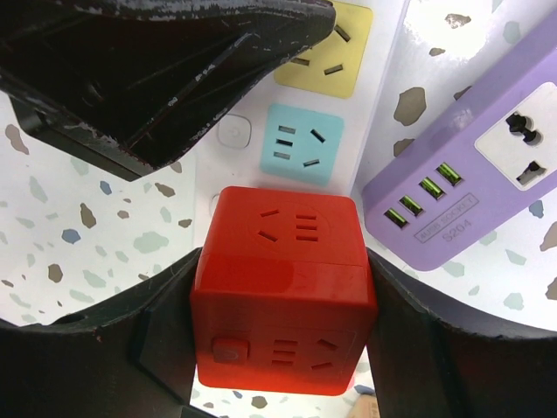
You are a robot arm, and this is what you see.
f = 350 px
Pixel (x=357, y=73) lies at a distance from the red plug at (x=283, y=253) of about 7.9cm.
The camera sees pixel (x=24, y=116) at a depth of 7.2cm.
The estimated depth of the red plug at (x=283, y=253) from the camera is 11.9cm.
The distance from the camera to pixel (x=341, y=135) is 15.2cm.
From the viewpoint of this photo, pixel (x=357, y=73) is 13.9cm away.
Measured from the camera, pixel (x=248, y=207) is 13.8cm away.
